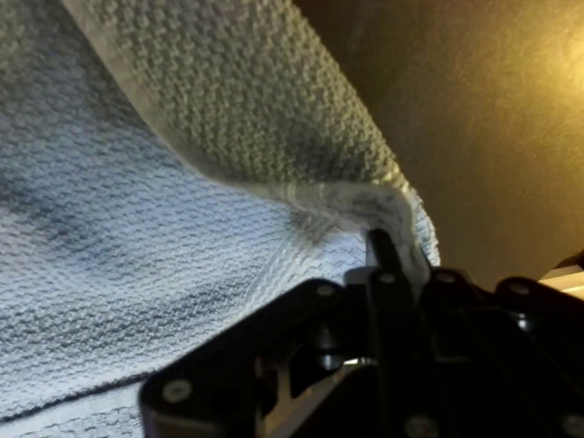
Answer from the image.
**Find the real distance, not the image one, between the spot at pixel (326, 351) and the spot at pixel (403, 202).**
about 6.9 cm

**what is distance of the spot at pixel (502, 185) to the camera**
about 25.2 cm

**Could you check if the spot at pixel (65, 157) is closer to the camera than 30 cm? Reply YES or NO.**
YES

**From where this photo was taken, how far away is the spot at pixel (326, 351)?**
about 12.2 cm

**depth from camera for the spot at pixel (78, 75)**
about 14.7 cm

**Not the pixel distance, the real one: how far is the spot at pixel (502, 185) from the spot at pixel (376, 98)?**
about 10.8 cm

